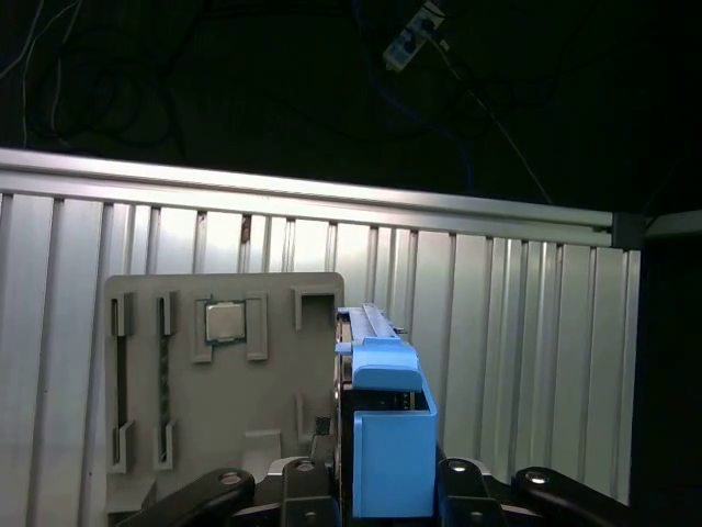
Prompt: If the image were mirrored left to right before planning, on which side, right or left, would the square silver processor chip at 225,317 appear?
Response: Right.

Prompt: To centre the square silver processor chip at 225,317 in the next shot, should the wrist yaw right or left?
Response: Left.

